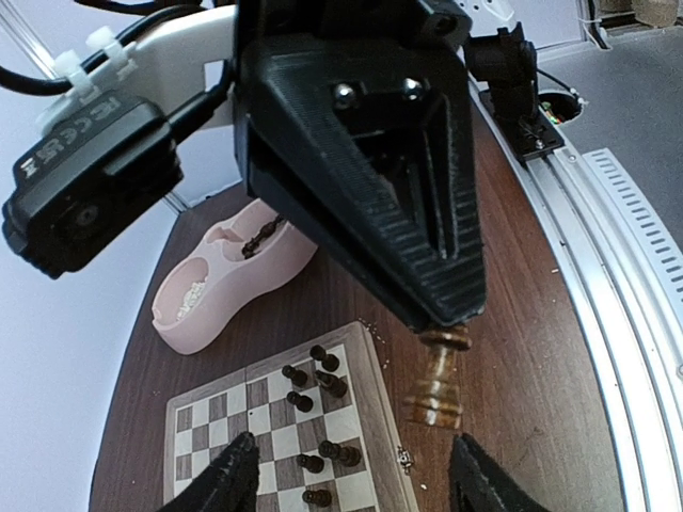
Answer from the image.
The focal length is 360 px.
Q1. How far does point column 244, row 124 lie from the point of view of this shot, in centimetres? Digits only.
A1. 10.0

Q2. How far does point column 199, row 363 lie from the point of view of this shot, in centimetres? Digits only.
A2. 46.1

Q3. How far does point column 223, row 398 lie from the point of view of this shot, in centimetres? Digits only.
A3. 37.0

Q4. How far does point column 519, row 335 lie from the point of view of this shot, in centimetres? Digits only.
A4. 29.1

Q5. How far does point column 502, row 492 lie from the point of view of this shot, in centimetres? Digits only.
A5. 6.1

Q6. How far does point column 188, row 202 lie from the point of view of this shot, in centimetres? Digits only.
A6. 86.9

